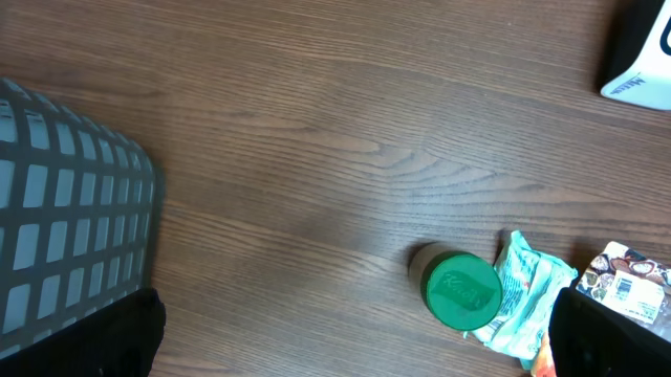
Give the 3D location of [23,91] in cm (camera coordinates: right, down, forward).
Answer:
(-19.9, -6.2, 21.5)

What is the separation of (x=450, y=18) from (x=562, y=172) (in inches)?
8.44

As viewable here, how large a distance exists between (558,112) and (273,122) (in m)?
0.321

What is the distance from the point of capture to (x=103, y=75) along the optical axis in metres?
0.398

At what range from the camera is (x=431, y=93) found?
1.259 ft

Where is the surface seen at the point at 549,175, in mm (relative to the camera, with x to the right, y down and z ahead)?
(237, -16, 375)

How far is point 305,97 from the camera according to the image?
389 millimetres

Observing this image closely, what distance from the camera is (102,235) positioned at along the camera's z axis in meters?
0.268

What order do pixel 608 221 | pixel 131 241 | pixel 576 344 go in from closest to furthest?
pixel 576 344 < pixel 131 241 < pixel 608 221

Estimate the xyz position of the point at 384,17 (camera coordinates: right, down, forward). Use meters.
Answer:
(0.055, -0.198, 0.390)

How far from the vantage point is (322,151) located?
38.5 centimetres

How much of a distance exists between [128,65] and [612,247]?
1.839 ft

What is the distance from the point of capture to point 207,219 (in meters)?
0.386

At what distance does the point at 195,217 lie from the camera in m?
0.387

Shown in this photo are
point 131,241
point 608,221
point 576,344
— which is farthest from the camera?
point 608,221

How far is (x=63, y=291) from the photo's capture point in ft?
0.759

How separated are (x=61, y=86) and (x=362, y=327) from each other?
0.449 meters

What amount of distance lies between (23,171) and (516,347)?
429mm

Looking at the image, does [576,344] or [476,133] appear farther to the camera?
[476,133]

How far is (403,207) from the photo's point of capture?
0.379m

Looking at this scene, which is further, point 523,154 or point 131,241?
point 523,154

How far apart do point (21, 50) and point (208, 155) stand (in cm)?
26.1
